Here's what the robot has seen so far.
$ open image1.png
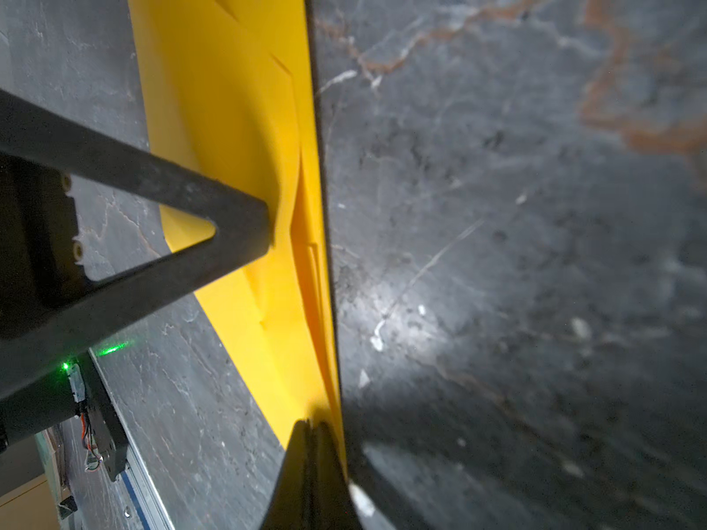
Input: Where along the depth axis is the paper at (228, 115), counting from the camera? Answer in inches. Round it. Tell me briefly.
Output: Around 4 in.
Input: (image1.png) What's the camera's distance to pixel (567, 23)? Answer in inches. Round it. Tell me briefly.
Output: About 2 in.
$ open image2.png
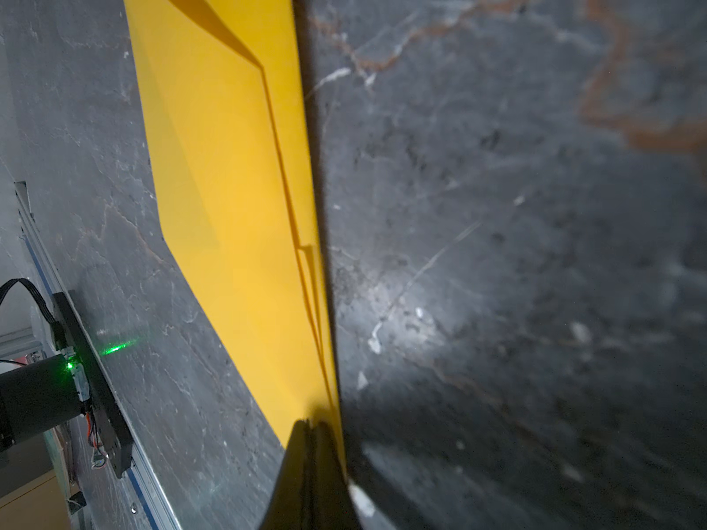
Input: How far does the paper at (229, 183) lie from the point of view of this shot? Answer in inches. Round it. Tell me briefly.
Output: About 4 in.
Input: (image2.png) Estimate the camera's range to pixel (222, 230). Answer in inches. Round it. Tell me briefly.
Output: Looks like 4 in.
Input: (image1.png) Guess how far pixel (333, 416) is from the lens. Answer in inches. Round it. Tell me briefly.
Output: Roughly 4 in from the viewpoint.
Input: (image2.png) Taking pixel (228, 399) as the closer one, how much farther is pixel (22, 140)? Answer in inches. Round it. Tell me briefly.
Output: 6 in, approximately.
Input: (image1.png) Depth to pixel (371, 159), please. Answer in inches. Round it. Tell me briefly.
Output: About 3 in from the camera.
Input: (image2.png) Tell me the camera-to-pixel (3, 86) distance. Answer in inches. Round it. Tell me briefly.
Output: 12 in from the camera.
